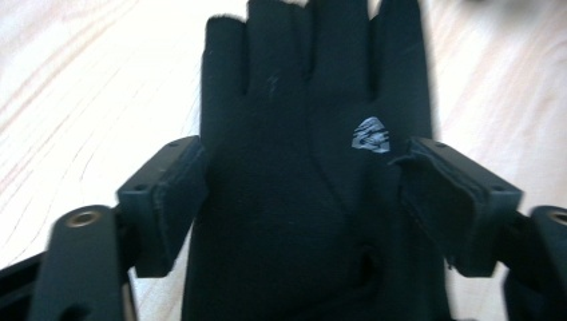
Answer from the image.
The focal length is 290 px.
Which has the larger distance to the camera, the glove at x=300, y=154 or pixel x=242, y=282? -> the glove at x=300, y=154
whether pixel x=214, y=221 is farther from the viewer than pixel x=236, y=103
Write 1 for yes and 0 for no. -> 0
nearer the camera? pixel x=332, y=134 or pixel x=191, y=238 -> pixel x=191, y=238
